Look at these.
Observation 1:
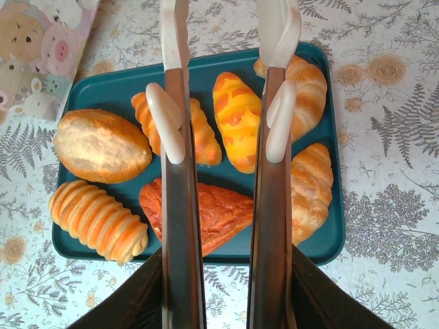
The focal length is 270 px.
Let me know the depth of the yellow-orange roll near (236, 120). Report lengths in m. 0.300 meters
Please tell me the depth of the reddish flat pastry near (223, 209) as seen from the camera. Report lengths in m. 0.286 meters
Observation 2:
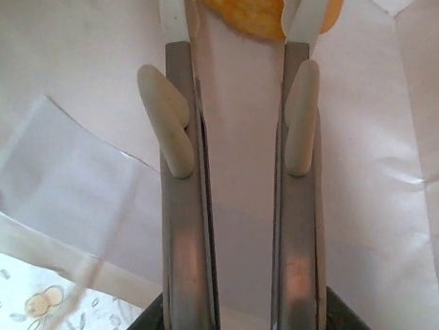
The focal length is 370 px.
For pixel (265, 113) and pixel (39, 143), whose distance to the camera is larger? pixel (265, 113)
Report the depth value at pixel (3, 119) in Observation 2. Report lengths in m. 0.182 meters
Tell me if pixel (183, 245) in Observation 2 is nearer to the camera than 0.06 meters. no
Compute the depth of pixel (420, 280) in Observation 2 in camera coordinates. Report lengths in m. 0.255 meters
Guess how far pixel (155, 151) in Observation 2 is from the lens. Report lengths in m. 0.209 meters
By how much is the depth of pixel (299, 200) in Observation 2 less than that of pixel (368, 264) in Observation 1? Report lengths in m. 0.202 meters
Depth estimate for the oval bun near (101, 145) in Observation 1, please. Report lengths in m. 0.321 meters
